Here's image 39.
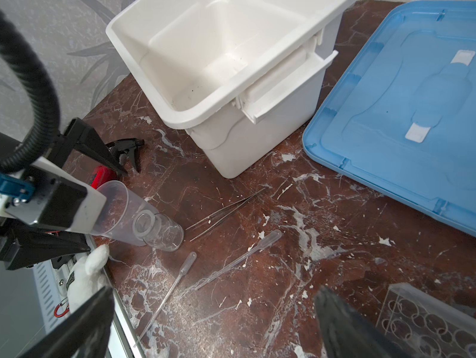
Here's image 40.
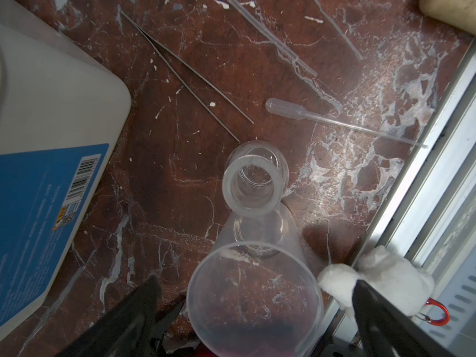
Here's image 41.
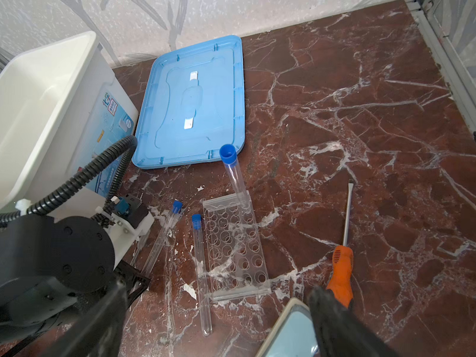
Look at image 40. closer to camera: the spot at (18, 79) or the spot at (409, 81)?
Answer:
The spot at (18, 79)
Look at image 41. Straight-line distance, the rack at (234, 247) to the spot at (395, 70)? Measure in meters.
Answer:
About 0.410 m
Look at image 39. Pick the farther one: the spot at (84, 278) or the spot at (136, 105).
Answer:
The spot at (136, 105)
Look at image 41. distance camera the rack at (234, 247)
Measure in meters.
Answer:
About 0.313 m
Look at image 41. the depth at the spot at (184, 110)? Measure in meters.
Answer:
About 0.448 m
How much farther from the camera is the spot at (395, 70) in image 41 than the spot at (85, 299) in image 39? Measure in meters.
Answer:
0.122 m
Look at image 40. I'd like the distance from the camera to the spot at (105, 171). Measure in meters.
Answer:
About 0.217 m
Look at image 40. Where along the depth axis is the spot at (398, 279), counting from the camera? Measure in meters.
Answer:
About 0.154 m
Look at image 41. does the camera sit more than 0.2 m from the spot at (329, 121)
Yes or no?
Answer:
Yes
